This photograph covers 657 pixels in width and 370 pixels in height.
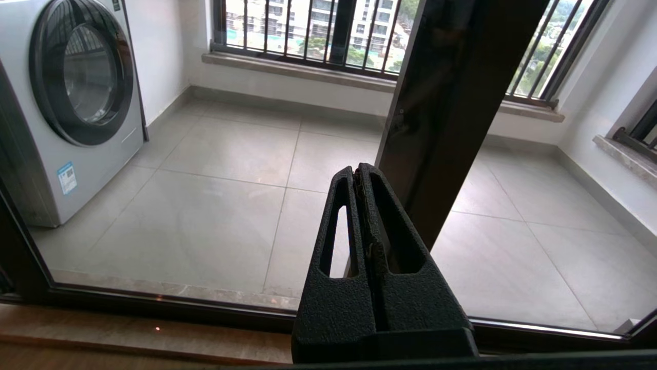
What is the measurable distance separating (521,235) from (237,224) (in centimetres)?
129.3

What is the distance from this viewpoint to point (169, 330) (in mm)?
915

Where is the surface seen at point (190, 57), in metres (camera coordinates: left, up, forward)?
(0.823, 0.771, 1.953)

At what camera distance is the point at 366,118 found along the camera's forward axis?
2110 millimetres

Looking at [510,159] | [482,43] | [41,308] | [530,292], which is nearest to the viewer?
[482,43]

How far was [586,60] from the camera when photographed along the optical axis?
205.6 centimetres

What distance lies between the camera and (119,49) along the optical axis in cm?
117.2

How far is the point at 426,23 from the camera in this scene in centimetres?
50.2

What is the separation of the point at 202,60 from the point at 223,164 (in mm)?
844

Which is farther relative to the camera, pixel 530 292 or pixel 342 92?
pixel 342 92

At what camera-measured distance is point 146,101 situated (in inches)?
61.42

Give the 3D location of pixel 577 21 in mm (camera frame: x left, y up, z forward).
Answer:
(-1561, 1034, 2025)

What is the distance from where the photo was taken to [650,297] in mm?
1381

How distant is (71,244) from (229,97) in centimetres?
122.4

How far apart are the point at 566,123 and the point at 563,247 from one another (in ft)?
3.79

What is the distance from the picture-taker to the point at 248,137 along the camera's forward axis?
1.73 m

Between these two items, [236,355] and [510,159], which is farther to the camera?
[510,159]
